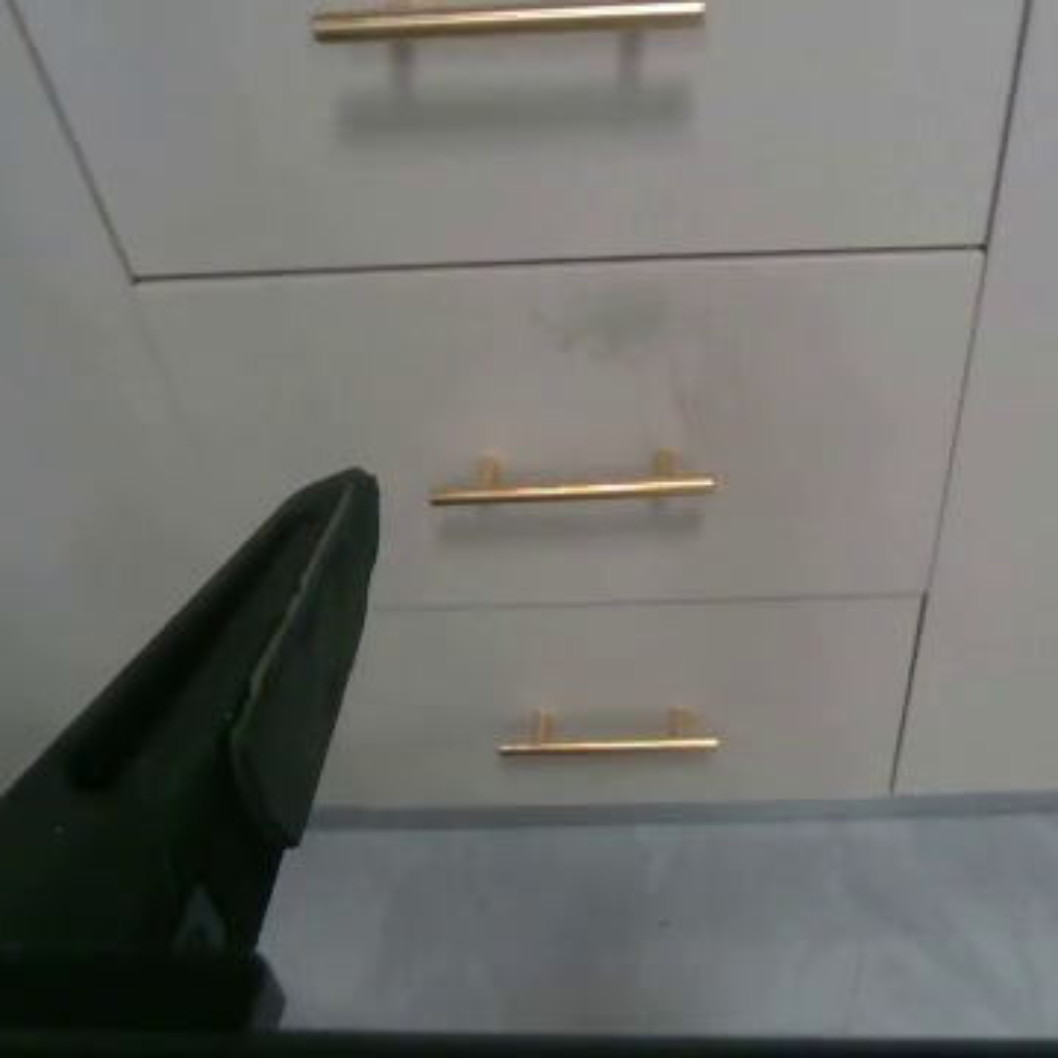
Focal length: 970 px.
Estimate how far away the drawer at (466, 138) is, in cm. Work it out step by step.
Actual size ≈ 40.2 cm
Edge pixels: (77, 138), (1000, 138)
Apparent size = 1000 - 77 = 923 px
Depth = focal length × actual size / apparent size = 970 × 40.2 / 923 = 42.2 cm
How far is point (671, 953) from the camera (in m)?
0.736
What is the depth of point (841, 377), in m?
0.507
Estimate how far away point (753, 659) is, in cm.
66.3
